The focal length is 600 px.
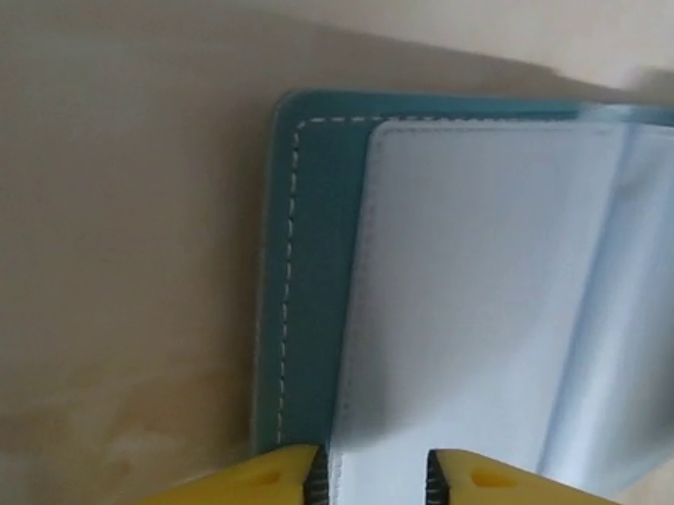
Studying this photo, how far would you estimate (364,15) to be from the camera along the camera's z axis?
0.082 metres

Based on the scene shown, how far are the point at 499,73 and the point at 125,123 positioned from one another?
5.9 cm

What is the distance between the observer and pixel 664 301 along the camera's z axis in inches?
5.28

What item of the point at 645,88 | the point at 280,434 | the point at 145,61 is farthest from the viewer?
the point at 645,88

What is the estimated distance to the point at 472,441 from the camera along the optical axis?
4.57 inches

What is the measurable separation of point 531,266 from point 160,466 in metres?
0.071

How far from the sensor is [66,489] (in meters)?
0.085

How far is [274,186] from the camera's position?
7.9 centimetres

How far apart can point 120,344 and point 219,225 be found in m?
0.021

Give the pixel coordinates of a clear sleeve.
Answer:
[476,329]

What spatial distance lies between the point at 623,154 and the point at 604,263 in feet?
0.077

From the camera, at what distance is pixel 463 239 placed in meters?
0.096

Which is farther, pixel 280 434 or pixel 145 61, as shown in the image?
pixel 280 434

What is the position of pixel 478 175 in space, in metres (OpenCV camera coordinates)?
(0.022, -0.012, 0.092)

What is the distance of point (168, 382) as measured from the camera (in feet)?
0.286

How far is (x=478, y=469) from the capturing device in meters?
0.080

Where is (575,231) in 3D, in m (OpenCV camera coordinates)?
(0.045, -0.004, 0.111)

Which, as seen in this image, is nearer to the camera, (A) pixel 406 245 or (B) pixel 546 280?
(A) pixel 406 245
